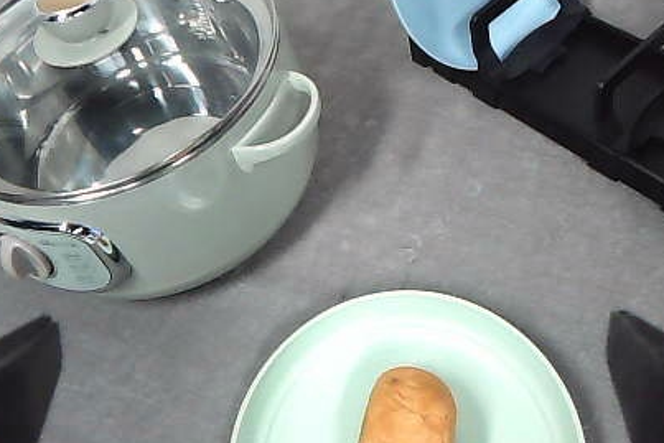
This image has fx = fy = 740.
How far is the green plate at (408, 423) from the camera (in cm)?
42.3
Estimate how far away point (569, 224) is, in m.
0.52
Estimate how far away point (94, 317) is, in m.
0.54
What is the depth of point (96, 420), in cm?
49.1
